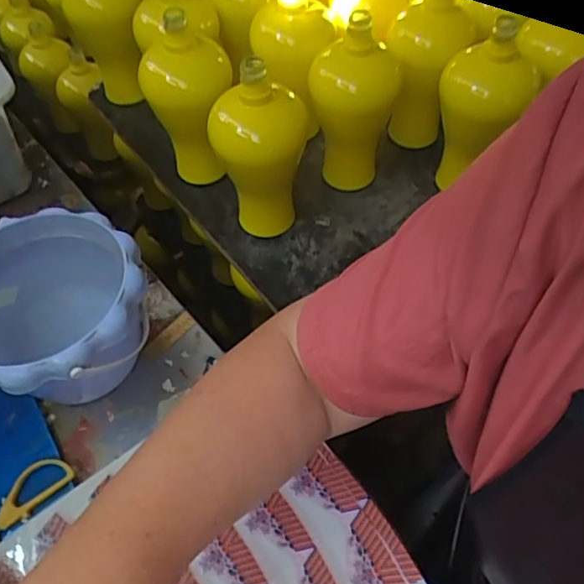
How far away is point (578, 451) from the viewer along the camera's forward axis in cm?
24.9

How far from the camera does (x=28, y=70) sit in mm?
1106

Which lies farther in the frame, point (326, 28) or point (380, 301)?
point (326, 28)

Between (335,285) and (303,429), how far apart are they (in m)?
0.091

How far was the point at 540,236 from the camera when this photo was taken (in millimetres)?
237

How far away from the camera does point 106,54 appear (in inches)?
30.15

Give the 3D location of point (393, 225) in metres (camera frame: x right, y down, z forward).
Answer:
(0.127, -0.083, 0.694)

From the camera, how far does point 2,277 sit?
1.565 ft

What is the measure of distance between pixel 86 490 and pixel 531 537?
12.85 inches

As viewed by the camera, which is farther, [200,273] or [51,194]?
[200,273]

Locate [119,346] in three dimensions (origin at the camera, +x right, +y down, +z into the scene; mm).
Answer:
(-128, 41, 415)

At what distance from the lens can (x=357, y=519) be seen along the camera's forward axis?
16.71 inches

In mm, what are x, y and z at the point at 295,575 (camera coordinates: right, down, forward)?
(3, 207, 406)

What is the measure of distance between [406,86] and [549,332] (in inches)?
18.71

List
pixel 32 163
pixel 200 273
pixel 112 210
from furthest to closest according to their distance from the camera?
pixel 112 210 → pixel 200 273 → pixel 32 163

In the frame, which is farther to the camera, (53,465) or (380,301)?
(53,465)

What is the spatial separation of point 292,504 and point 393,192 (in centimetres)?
44.0

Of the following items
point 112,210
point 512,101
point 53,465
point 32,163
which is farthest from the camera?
point 112,210

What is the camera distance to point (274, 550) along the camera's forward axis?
0.416m

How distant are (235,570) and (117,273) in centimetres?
26.1

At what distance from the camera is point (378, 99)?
63.7cm

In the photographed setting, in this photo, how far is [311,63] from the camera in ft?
2.152

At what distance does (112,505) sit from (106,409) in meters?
0.225
